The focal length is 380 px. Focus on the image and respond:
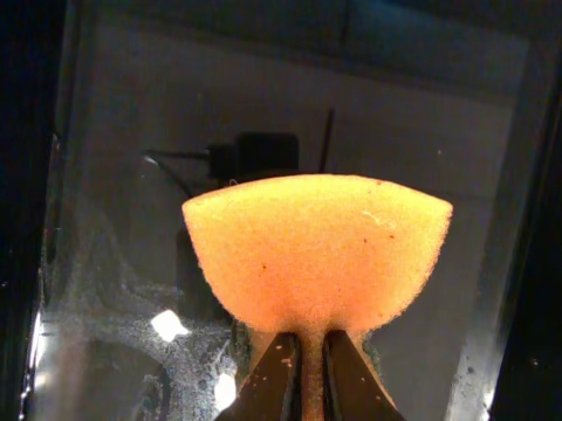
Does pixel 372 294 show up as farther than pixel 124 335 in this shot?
No

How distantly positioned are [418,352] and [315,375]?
0.253ft

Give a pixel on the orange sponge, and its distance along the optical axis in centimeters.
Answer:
[317,252], 8.5 centimeters

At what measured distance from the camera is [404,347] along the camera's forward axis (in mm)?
144

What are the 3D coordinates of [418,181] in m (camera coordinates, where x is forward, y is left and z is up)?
(0.136, -0.051, 0.011)

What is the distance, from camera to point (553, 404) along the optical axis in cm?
12.3

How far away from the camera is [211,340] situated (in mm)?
136

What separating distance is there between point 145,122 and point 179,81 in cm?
1.7

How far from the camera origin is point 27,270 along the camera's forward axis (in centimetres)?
12.1

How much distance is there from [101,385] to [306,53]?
0.133 meters

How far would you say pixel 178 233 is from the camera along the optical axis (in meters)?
0.131

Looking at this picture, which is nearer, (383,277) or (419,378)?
(383,277)

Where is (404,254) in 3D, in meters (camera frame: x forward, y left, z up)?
(0.087, -0.029, -0.010)

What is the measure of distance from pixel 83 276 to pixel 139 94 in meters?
0.063

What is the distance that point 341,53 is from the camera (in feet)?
0.422

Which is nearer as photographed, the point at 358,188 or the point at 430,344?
the point at 358,188

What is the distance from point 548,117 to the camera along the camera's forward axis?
0.446 ft

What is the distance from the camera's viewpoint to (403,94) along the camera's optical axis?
0.132 m
